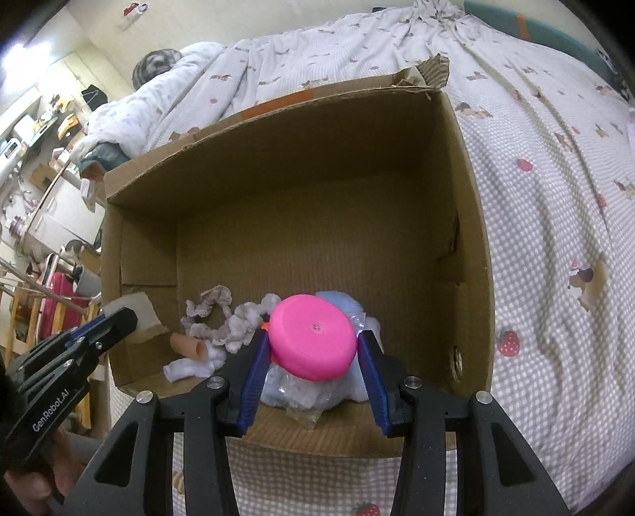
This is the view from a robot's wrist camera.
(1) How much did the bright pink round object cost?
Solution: The photo can't tell me what the pink object cost.
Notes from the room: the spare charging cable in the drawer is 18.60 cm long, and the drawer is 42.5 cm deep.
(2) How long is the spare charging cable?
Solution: 18.60 cm
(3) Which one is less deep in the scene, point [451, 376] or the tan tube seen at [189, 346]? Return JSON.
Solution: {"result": "point [451, 376]"}
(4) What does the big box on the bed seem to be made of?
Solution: It seems to be made of brown cardboard.
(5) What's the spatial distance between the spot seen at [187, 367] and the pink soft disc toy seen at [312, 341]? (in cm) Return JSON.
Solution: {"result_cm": 16.3}
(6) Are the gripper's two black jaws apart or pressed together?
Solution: Apart, with a gap between them
